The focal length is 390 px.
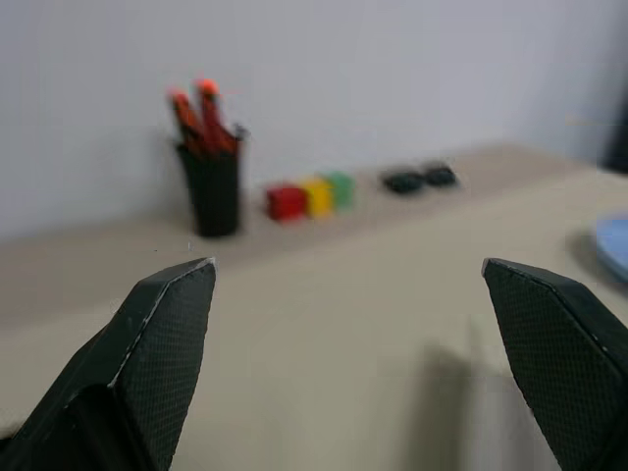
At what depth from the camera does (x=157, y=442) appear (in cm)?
6.6

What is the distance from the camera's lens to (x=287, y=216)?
1.785ft

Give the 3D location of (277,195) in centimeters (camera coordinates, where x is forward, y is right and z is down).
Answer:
(53.1, -5.2, -5.6)

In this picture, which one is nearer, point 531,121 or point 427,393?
point 427,393

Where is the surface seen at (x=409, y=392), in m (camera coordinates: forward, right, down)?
(0.283, 0.070, 0.116)

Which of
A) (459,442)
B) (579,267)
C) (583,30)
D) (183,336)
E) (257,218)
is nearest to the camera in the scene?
(183,336)

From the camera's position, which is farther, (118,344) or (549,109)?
(549,109)

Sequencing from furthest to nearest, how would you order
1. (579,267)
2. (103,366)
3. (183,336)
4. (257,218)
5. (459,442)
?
1. (257,218)
2. (579,267)
3. (459,442)
4. (183,336)
5. (103,366)

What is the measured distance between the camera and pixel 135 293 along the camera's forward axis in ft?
0.241

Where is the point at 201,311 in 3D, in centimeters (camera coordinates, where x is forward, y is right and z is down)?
(9.2, -2.7, 1.8)

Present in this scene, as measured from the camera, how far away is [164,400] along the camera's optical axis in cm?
6.9

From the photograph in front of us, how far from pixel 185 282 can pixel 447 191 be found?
2.012ft

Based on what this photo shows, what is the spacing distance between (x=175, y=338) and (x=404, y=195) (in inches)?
22.68

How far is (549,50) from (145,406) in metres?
1.009

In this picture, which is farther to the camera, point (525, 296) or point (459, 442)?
point (459, 442)

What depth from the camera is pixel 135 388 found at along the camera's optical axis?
0.198 ft

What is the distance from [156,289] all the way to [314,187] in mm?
485

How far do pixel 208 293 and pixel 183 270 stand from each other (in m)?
0.014

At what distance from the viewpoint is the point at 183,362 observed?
0.078 metres

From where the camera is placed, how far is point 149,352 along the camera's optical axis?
0.065 metres

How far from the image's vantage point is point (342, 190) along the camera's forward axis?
57.7 cm

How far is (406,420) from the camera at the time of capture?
26.3 centimetres
